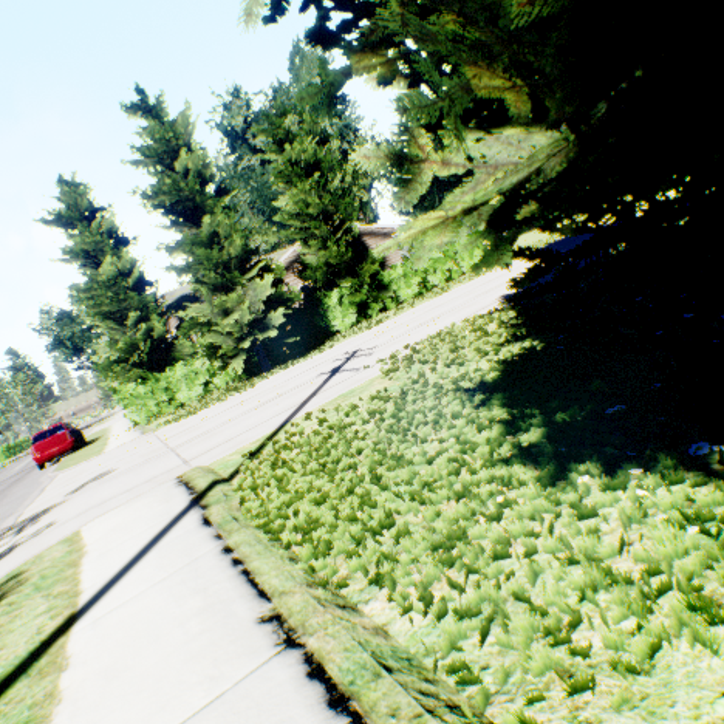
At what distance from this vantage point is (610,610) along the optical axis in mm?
1814

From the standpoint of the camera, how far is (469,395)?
17.2 ft

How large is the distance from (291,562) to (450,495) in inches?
44.2

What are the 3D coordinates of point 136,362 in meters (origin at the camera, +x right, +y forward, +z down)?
(-11.37, 24.58, 0.07)

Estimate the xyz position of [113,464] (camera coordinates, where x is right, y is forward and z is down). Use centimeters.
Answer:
(-619, 1208, 258)

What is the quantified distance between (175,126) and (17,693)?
20.7 metres

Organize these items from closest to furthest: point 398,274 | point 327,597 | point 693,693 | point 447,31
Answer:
point 447,31, point 693,693, point 327,597, point 398,274

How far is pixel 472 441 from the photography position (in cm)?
391

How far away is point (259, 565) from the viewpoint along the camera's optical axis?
10.5 feet

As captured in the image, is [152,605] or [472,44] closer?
[472,44]

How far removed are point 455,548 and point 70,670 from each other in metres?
2.42

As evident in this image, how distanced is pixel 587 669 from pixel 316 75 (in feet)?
265

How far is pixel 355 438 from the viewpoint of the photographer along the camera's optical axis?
17.6 ft

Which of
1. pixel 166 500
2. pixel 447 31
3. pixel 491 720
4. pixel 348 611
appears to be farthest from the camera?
pixel 166 500

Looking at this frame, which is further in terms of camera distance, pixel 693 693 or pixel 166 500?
pixel 166 500

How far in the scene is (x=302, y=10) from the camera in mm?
2320

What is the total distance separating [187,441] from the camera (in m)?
11.0

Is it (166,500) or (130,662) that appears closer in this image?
(130,662)

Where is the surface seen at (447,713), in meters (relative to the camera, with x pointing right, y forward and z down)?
(0.28, 1.65, 1.17)

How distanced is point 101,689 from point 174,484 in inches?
171

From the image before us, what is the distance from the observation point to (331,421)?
22.7ft

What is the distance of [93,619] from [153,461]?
6.99 meters

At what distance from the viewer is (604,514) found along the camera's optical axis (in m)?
2.39
